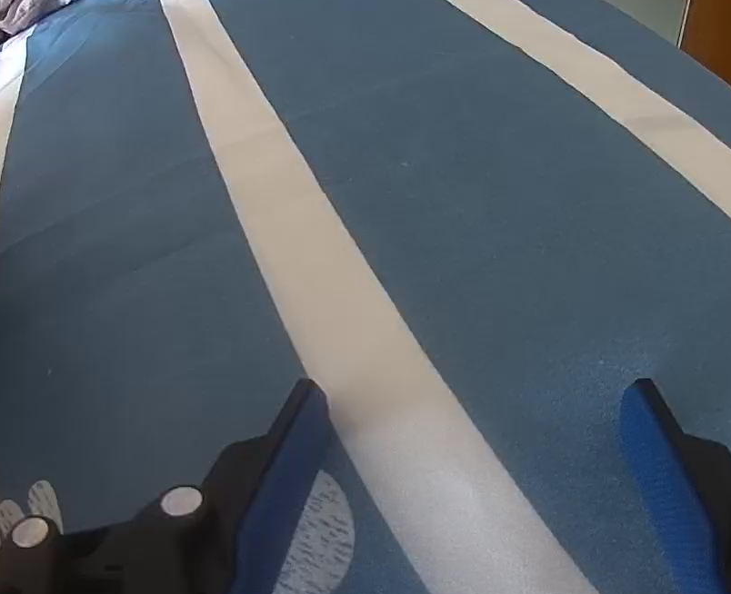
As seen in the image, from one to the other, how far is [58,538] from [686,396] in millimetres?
135

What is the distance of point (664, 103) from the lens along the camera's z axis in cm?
18.1

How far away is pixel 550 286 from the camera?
14.3 centimetres

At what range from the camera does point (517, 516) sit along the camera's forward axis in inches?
4.35

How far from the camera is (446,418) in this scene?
4.99 inches

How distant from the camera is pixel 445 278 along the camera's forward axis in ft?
0.492

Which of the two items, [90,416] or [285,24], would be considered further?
[285,24]

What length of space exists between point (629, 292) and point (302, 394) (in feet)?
0.290

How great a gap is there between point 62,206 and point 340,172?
0.117 metres

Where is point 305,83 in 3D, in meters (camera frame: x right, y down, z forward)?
(-0.027, -0.087, 0.218)

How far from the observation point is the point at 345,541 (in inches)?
4.50

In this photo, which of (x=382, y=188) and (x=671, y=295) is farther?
(x=382, y=188)

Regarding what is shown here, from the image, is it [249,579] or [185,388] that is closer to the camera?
[249,579]

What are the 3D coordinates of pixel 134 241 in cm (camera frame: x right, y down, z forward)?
(-8.0, -1.7, 17.9)

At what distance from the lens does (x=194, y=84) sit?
9.20 inches

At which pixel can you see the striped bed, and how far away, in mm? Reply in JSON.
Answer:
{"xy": [525, 208], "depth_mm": 160}

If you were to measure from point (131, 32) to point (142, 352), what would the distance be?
23.3 cm

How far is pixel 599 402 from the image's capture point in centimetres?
12.1
